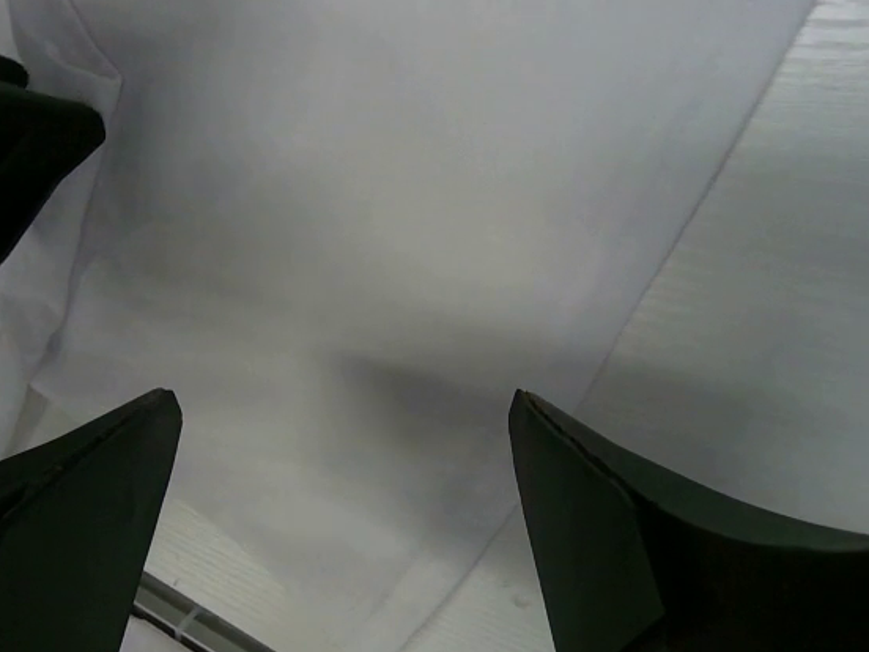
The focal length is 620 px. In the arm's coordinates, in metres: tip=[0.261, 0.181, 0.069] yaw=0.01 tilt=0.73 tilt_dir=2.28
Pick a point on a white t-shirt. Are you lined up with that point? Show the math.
White t-shirt: pixel (386, 263)
Spot straight below the gripper: (441, 335)
Offset right in the image ≈ -0.020 m
Offset up in the image ≈ 0.021 m
Image right, in the arm's axes = (cos(yaw), sin(yaw)) = (cos(0.01), sin(0.01)) = (1.000, 0.010)
Image up, in the arm's axes = (-sin(yaw), cos(yaw)) = (-0.010, 1.000)
Move = offset right * image right + offset up * image up = -0.020 * (1.000, 0.010) + 0.021 * (-0.010, 1.000) = (-0.020, 0.021) m
Target = tip + move = (0.261, 0.181) + (-0.020, 0.021) = (0.241, 0.202) m
Distance to move = sqrt((-0.020)^2 + 0.021^2) = 0.029 m
Lined up (within 0.02 m)? 0.029 >= 0.02, so no
